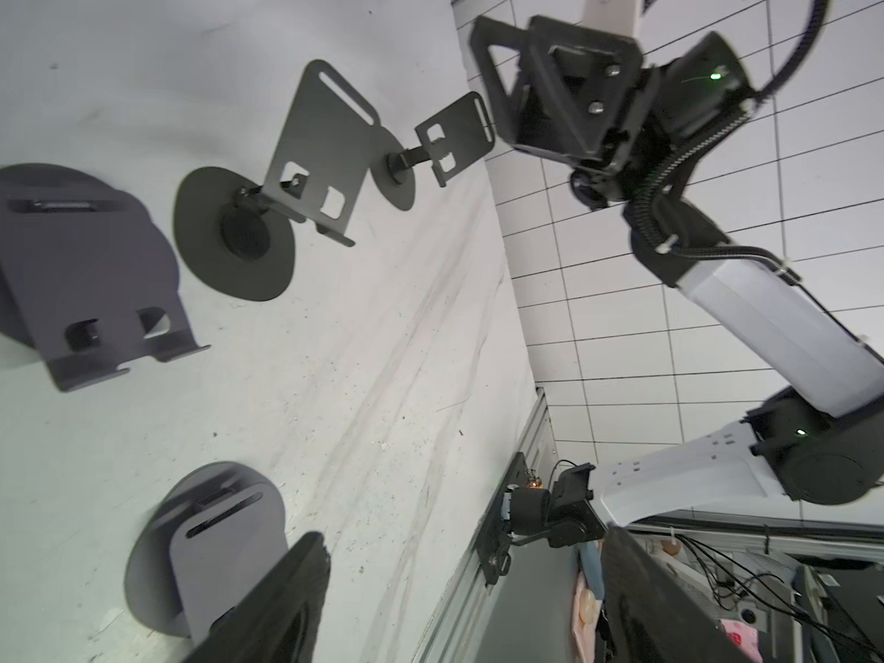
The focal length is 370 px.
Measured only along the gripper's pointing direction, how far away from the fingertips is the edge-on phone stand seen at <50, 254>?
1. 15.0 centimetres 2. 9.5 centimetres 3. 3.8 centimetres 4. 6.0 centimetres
2. 9.5 centimetres

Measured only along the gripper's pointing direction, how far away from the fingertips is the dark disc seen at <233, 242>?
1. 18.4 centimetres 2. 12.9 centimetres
1. 18.4 centimetres

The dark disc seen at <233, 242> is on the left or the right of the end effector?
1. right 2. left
2. left

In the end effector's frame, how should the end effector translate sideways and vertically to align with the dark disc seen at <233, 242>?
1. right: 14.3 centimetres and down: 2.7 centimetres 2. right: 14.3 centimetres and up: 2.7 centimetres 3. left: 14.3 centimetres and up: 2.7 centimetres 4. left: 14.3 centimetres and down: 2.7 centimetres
3. left: 14.3 centimetres and up: 2.7 centimetres

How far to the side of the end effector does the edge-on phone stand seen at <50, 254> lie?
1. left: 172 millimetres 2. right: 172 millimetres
1. left: 172 millimetres

